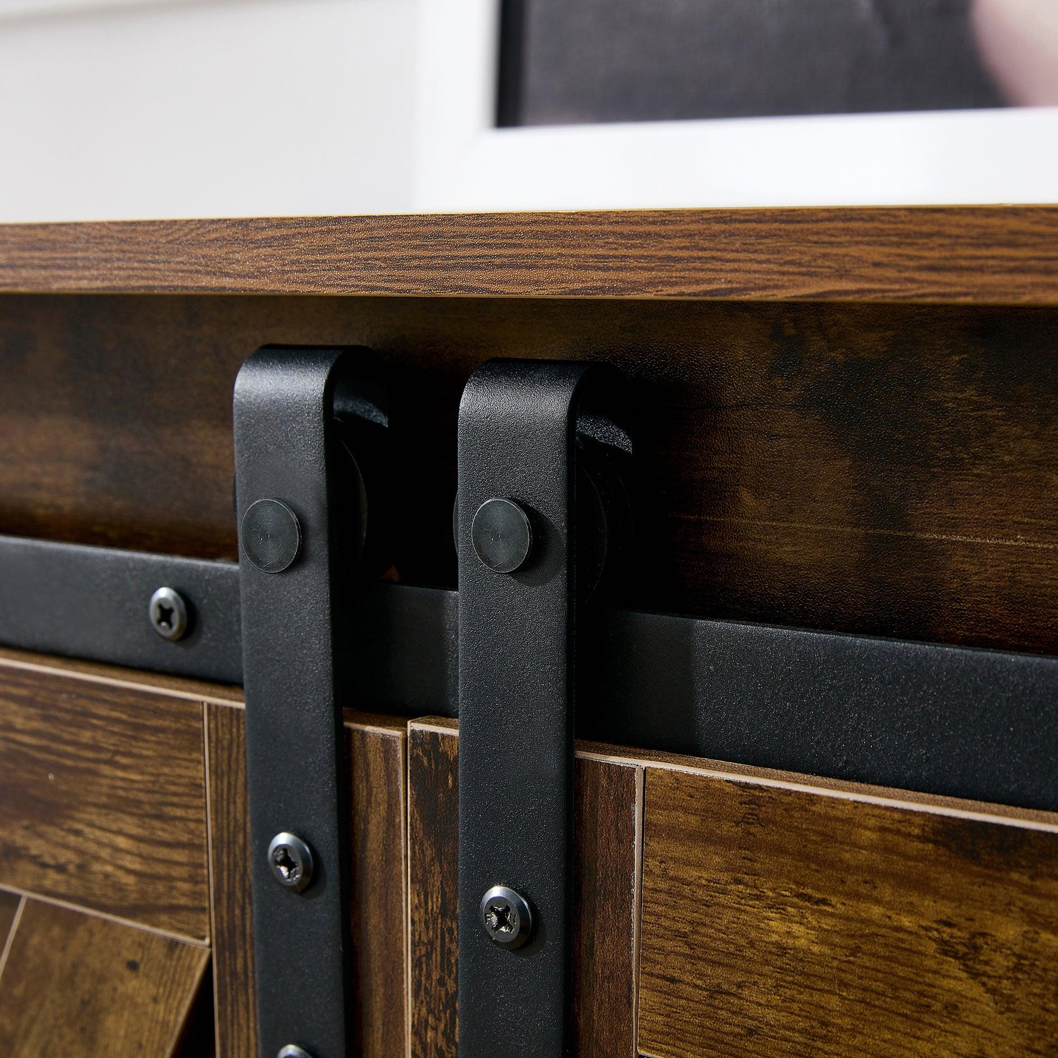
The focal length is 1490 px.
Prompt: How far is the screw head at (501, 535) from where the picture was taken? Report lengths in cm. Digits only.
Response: 29.1

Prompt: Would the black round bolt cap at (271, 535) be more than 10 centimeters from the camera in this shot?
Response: Yes.

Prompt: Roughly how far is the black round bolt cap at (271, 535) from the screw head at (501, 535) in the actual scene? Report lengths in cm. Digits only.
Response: 5.4

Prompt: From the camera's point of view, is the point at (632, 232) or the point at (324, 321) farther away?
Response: point at (324, 321)

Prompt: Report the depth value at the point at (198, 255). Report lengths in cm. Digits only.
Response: 30.4

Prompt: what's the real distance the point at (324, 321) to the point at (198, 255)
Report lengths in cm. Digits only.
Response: 4.9

